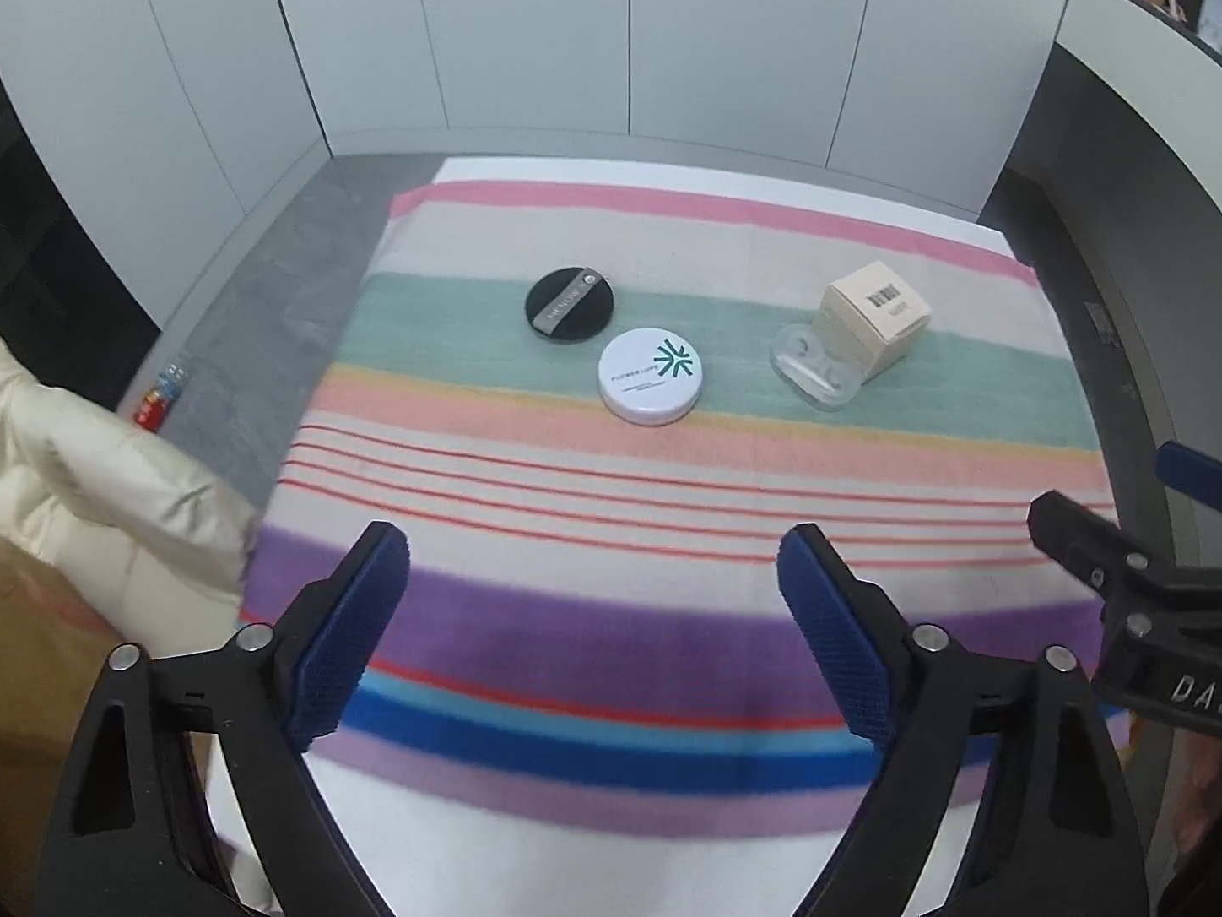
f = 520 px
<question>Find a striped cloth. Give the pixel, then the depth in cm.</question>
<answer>column 681, row 496, 25.5 cm</answer>
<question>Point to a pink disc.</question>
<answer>I can't spot any pink disc.</answer>
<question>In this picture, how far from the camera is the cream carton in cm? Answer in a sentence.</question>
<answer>The depth of the cream carton is 25.8 cm.</answer>
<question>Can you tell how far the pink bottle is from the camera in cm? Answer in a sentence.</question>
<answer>I'd need a view that shows the pink bottle, and this one doesn't.</answer>
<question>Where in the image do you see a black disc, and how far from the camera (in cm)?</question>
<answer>column 569, row 306, 30.6 cm</answer>
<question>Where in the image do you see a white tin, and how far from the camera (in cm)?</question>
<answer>column 649, row 377, 27.5 cm</answer>
